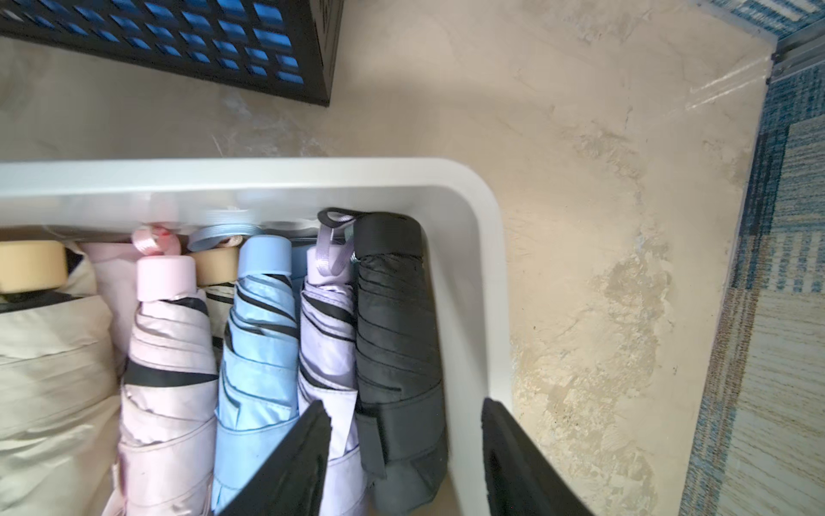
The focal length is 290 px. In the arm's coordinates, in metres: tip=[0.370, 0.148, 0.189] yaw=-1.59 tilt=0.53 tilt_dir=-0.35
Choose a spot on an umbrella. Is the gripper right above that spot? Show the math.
Umbrella: at (259, 366)
Spot straight below the gripper: (385, 354)
Error right in the picture ≈ -0.071 m
Error up in the picture ≈ -0.006 m
Picture right, in the arm's axes = (cos(yaw), sin(yaw)) = (cos(-1.59), sin(-1.59)) = (-0.019, -1.000)
Picture up, in the arm's axes = (-sin(yaw), cos(yaw)) = (1.000, -0.019)
Move = error right × picture right + error up × picture up = -0.071 × (-0.019, -1.000) + (-0.006) × (1.000, -0.019) = (-0.005, 0.071) m
Goal = tip + move = (0.370, 0.148) + (-0.005, 0.071) = (0.365, 0.219) m
Distance to move = √((-0.005)² + 0.071²) = 0.071 m
Lined up (within 0.02 m)? 0.071 ≥ 0.02, so no
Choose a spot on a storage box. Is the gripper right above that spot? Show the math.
Storage box: at (64, 199)
Spot straight below the gripper: (385, 354)
Error right in the picture ≈ -0.128 m
Error up in the picture ≈ 0.071 m
Picture right, in the arm's axes = (cos(yaw), sin(yaw)) = (cos(-1.59), sin(-1.59)) = (-0.019, -1.000)
Picture up, in the arm's axes = (-sin(yaw), cos(yaw)) = (1.000, -0.019)
Move = error right × picture right + error up × picture up = -0.128 × (-0.019, -1.000) + 0.071 × (1.000, -0.019) = (0.073, 0.127) m
Goal = tip + move = (0.370, 0.148) + (0.073, 0.127) = (0.443, 0.275) m
Distance to move = √(0.073² + 0.127²) = 0.146 m
Lined up (within 0.02 m)? 0.146 ≥ 0.02, so no
